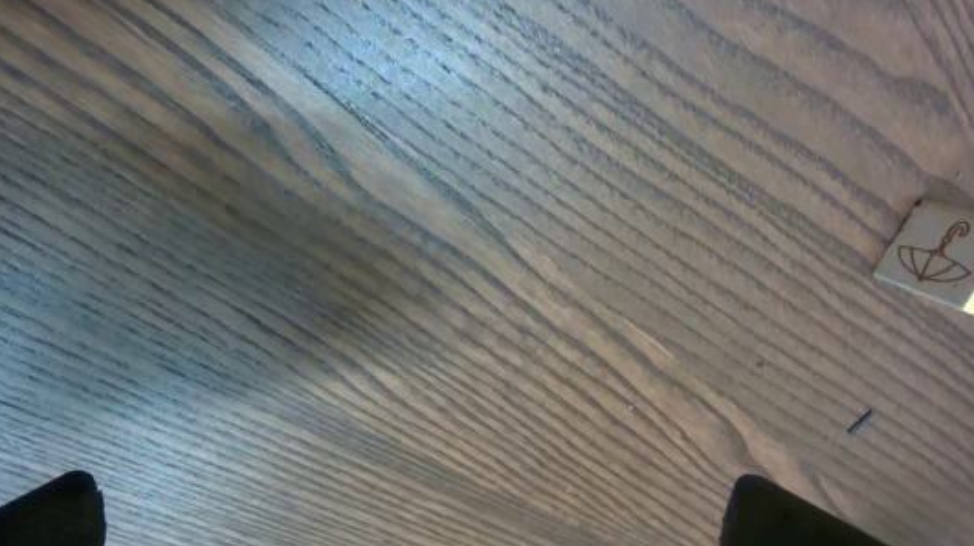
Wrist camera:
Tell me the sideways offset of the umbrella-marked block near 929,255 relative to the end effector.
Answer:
Around 18.0 cm right.
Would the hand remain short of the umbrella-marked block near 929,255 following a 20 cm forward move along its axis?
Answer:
Nope
